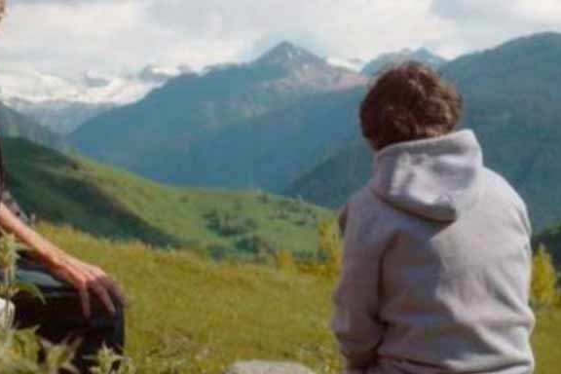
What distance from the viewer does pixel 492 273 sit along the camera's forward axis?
6.12 m

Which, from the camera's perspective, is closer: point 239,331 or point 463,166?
point 463,166

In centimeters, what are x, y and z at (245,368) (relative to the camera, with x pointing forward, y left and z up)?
(875, 25, -129)

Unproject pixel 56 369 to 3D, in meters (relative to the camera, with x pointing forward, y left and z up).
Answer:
(2.22, 0.41, -0.33)

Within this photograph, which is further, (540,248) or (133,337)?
(540,248)

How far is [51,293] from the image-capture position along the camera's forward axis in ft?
19.1

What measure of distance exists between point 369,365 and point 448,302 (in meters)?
0.65

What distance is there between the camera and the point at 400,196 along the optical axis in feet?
19.5

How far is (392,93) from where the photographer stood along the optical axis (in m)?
6.12

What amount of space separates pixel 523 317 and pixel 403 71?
4.63 ft

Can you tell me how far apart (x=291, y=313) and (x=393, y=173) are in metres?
17.7

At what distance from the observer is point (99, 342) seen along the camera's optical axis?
599 cm

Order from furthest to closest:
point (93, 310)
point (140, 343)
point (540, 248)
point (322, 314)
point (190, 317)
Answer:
point (540, 248)
point (322, 314)
point (190, 317)
point (140, 343)
point (93, 310)

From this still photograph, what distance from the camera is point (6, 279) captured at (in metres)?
3.24

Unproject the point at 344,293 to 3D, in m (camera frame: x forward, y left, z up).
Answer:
(6.16, -0.32, -0.53)

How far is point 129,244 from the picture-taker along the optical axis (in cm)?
2637

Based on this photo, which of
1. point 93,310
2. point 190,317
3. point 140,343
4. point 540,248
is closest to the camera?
point 93,310

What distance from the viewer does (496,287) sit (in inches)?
242

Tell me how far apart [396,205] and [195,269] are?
19506 millimetres

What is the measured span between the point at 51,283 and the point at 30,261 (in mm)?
208

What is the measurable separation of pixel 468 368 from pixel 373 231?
2.73 ft

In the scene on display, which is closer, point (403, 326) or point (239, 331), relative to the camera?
point (403, 326)

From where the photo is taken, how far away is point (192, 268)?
83.1 feet
